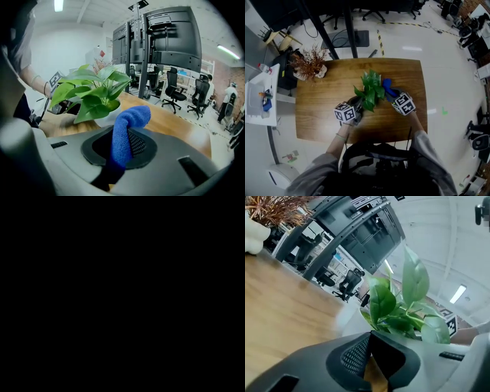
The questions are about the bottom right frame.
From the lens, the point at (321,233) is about 3.4 ft away.
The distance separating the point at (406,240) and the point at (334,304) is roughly 9.6 ft.
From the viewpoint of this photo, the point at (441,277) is 7.0 ft away.
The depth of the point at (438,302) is 9.0 ft.
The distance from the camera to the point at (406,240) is 6.9 ft.
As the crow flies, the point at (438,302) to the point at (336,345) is 13.9 ft.
